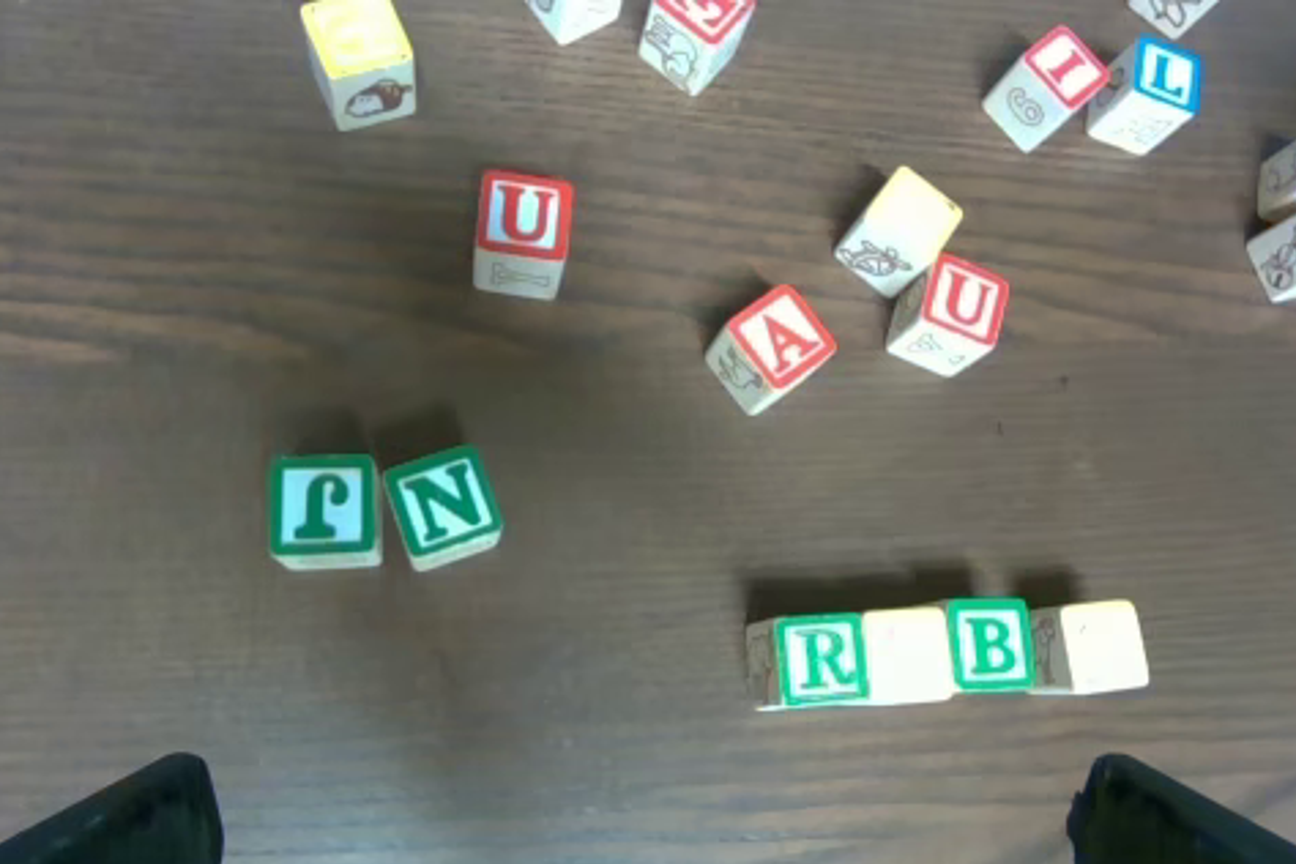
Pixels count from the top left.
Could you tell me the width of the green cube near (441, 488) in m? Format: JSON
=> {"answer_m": 0.029}
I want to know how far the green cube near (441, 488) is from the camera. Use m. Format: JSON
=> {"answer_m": 0.269}
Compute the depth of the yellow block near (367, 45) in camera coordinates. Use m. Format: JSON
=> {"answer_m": 0.296}
